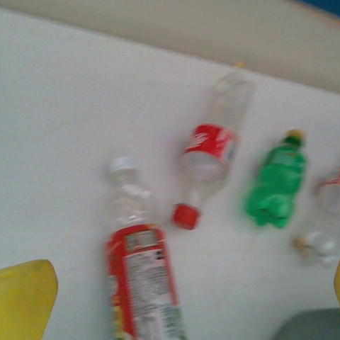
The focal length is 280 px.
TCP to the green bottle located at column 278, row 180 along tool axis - 25.0 cm
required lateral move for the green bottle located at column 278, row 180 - Right
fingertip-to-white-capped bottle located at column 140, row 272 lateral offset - 4.6 cm left
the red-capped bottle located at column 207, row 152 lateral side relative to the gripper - Right
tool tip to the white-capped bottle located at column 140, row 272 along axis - 11.1 cm
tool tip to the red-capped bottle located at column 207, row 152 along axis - 23.2 cm
